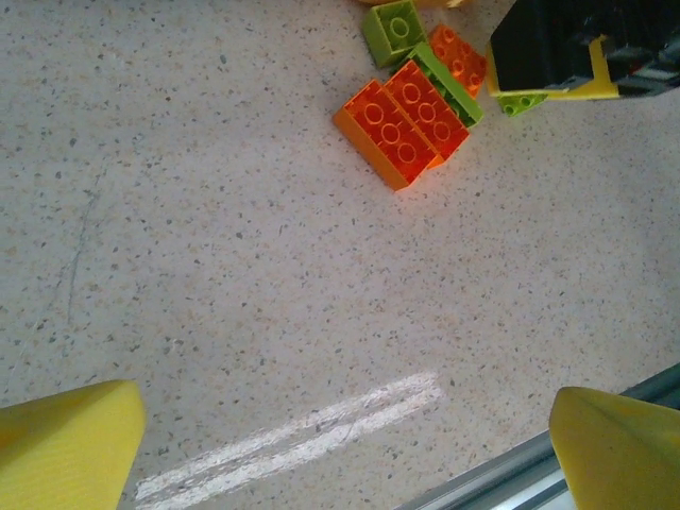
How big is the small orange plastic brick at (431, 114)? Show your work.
Actual span: about 6.3 cm
Endpoints: (397, 72), (458, 147)
Span in pixels = sqrt((458 - 397)^2 + (147 - 72)^2) = 97 px
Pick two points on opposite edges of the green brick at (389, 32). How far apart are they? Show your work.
Actual span: about 3.7 cm
Endpoints: (366, 42), (420, 21)
Span in pixels = sqrt((420 - 366)^2 + (42 - 21)^2) = 58 px
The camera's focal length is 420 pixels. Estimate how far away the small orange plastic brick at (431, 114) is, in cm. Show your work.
Distance = focal length * actual span / span in pixels = 420 * 6.3 / 97 = 27.3 cm
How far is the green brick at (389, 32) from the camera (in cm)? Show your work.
Distance = focal length * actual span / span in pixels = 420 * 3.7 / 58 = 26.8 cm
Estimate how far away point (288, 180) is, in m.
0.253
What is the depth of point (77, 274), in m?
0.208
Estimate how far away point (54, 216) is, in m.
0.206
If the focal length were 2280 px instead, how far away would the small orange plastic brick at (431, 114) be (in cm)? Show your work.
Distance = focal length * actual span / span in pixels = 2280 * 6.3 / 97 = 148.1 cm
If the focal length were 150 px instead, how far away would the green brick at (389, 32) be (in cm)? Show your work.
Distance = focal length * actual span / span in pixels = 150 * 3.7 / 58 = 9.6 cm
